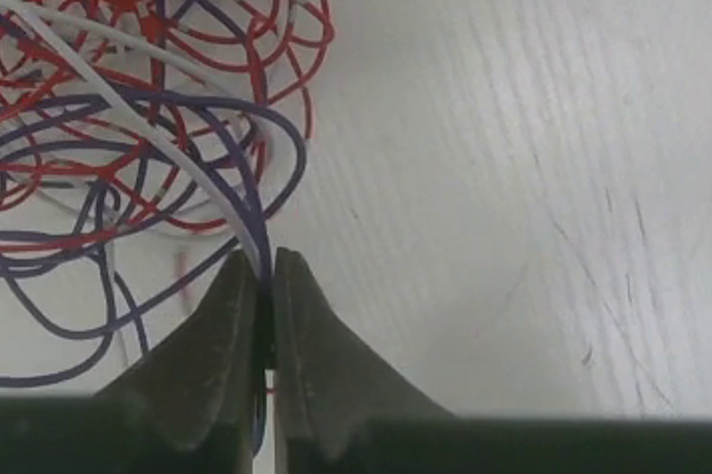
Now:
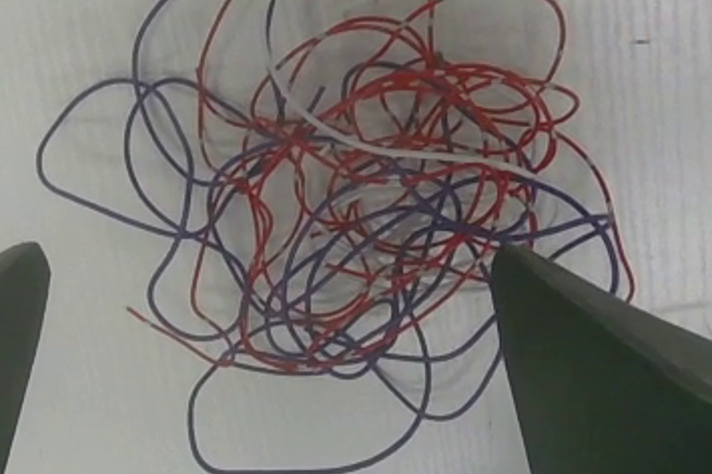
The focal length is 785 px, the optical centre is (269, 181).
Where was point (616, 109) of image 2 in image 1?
out of view
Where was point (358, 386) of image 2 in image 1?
hidden
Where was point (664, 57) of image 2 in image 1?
out of view
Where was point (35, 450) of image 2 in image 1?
out of view
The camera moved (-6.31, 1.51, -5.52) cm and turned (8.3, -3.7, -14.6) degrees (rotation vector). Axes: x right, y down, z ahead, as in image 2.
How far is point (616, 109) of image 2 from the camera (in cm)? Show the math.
Same point in image 1: out of view, so can't triangulate
Estimated depth ≈ 24.4 cm
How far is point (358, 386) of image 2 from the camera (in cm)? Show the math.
Same point in image 1: hidden, so can't triangulate
Estimated depth ≈ 28.9 cm
